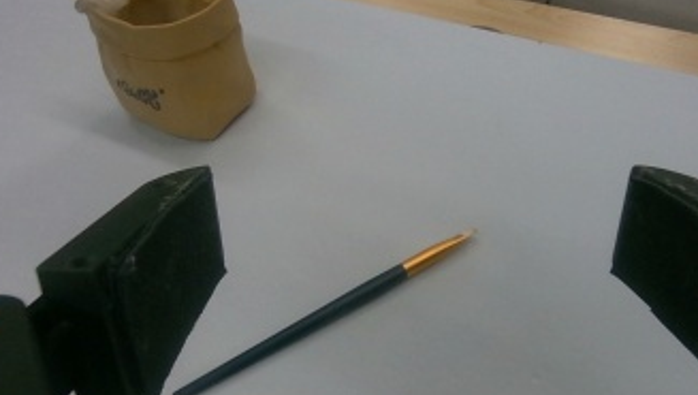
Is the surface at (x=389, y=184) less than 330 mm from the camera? Yep
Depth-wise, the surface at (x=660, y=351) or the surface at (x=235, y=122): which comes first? The surface at (x=660, y=351)
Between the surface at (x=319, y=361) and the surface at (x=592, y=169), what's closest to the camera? The surface at (x=319, y=361)
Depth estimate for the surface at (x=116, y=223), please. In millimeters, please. 75 mm
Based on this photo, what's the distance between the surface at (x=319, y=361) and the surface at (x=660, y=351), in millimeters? 145 mm
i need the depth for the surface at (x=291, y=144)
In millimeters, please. 285 mm
